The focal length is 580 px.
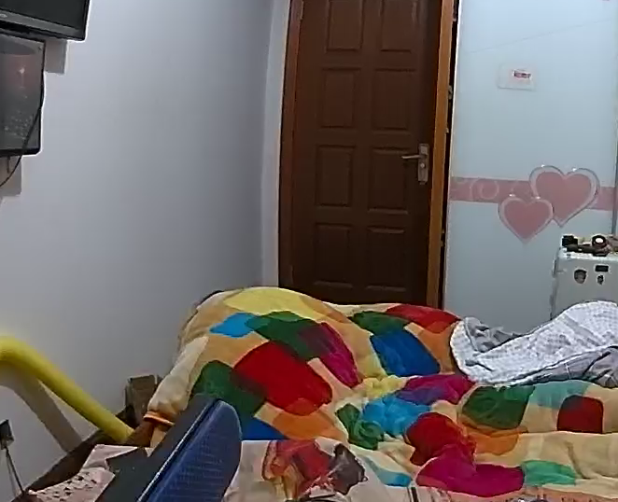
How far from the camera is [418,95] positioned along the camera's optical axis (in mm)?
2929

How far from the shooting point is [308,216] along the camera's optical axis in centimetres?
323.1

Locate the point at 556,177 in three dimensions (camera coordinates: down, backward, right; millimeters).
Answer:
(-307, -2202, 1014)

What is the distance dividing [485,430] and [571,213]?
5.080 ft

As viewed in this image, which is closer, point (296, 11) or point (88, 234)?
point (88, 234)

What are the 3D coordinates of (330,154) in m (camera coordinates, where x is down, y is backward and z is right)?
(-0.526, -3.136, 0.107)

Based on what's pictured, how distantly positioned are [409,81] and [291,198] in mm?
914

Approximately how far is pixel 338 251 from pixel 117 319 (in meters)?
1.541

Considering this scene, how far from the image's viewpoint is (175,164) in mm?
2307

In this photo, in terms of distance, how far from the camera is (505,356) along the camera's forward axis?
1219 mm

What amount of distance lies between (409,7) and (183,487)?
3137 mm

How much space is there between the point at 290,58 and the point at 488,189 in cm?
144.9

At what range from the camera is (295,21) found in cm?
309.1

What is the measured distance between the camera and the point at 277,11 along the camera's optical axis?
3.105m

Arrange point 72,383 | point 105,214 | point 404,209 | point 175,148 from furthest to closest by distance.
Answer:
point 404,209
point 175,148
point 105,214
point 72,383

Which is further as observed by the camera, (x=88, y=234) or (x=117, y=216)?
(x=117, y=216)

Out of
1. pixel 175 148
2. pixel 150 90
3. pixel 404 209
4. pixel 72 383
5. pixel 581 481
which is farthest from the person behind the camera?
pixel 404 209

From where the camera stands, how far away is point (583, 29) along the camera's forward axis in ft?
6.795

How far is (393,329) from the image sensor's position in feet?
4.272

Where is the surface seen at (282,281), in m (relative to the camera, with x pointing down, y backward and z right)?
(0.173, -3.336, -0.157)

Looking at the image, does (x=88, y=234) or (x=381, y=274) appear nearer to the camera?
(x=88, y=234)

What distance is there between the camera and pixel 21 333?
57.50 inches

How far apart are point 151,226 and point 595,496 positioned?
1.831 meters
